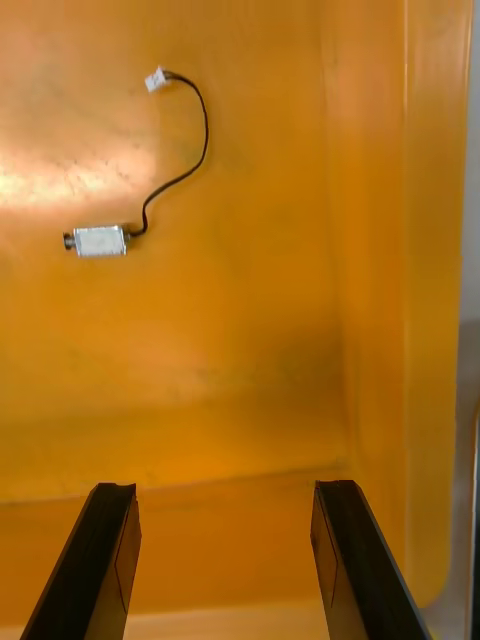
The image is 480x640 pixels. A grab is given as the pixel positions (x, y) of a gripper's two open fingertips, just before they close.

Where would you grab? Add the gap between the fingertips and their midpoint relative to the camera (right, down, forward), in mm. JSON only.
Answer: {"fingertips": [[100, 197], [113, 276]], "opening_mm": 34, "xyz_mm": [-53, -31, 167]}

